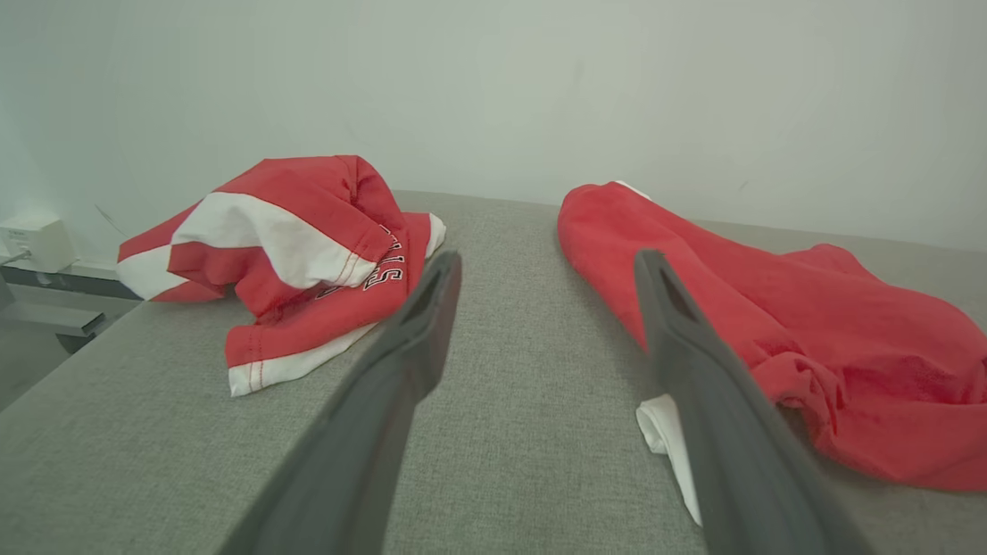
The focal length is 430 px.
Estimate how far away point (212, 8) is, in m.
0.564
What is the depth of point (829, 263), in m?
0.386
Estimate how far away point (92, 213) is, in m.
0.707
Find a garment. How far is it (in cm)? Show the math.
Location: (302, 236)
Opposite edges: (235, 178), (343, 350)
Size in the image = sqrt((343 - 235)**2 + (350 - 178)**2) = 203 px
Physical size ~ 12.9 cm
Distance from the camera = focal length * physical size / size in the image = 430 * 12.9 / 203 = 27.3 cm
